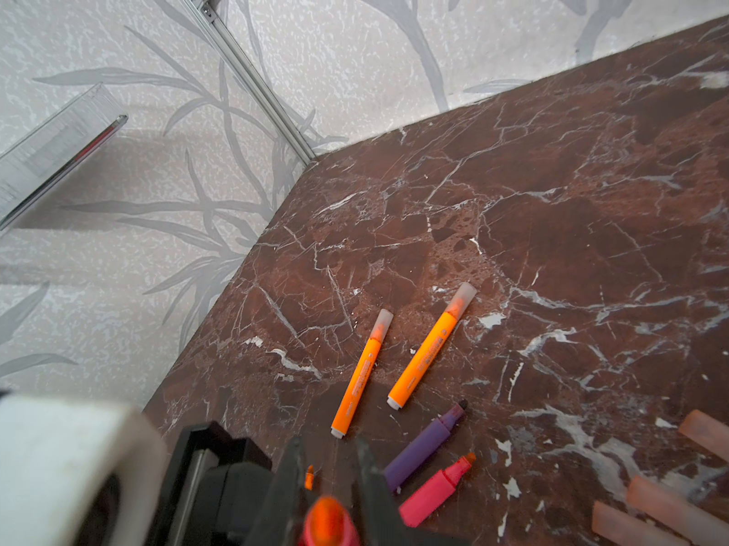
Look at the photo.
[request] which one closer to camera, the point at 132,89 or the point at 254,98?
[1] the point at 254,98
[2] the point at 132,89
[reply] 2
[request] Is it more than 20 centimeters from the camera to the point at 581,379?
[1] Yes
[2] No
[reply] 1
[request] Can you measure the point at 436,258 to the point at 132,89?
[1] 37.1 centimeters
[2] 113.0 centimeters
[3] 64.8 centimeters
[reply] 3
